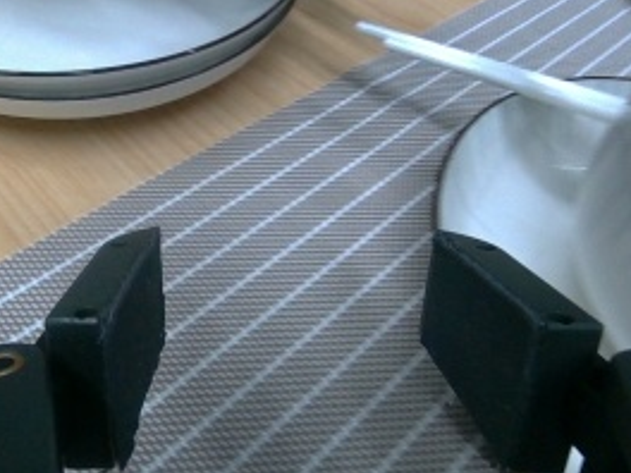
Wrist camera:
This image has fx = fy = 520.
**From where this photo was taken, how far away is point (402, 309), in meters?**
0.166 m, roughly.

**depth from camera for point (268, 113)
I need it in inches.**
About 8.1 in.

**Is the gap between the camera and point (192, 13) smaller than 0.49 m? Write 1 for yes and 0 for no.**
1

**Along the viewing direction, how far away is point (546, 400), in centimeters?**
Looks like 7.8 cm.

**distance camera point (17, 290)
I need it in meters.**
Depth: 0.140 m.

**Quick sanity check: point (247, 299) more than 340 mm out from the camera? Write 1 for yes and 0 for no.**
0

